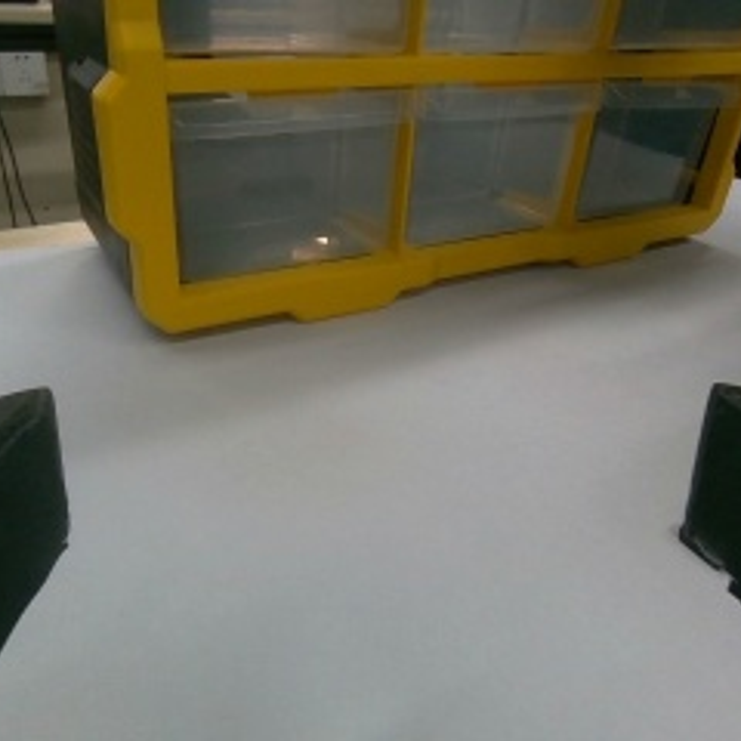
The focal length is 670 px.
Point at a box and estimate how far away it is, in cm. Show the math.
Position in the image: (498, 131)
Endpoints: (501, 87), (501, 233)
Size in the image = 233 - 87 = 146 px
True size: about 8.2 cm
Distance from the camera = focal length * true size / size in the image = 670 * 8.2 / 146 = 37.6 cm
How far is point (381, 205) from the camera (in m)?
0.34
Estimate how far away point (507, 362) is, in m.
0.31
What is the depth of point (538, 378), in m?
0.30
